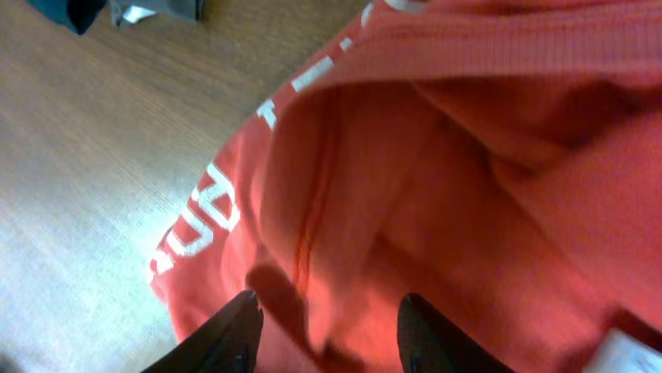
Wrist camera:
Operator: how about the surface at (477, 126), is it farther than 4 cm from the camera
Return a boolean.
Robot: True
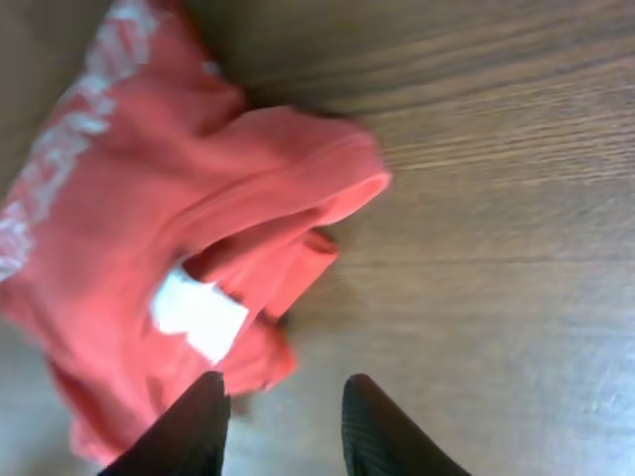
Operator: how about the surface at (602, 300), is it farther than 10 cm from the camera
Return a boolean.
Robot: True
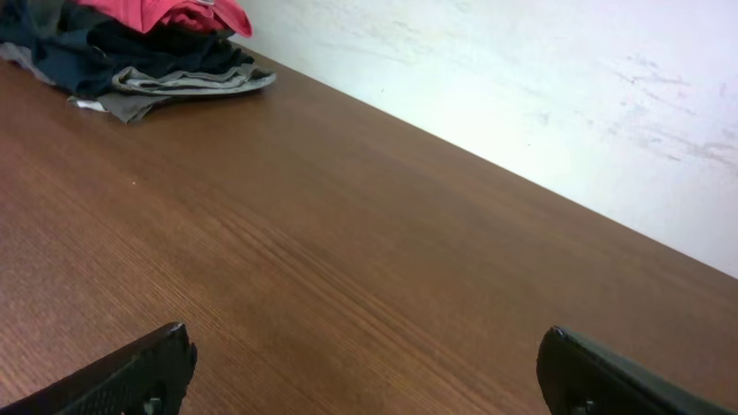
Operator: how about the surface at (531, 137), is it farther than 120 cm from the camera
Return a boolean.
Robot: False
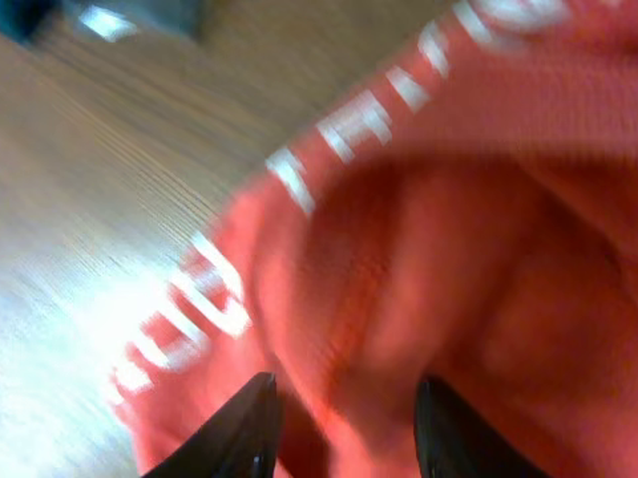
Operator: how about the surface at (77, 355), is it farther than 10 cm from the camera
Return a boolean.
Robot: True
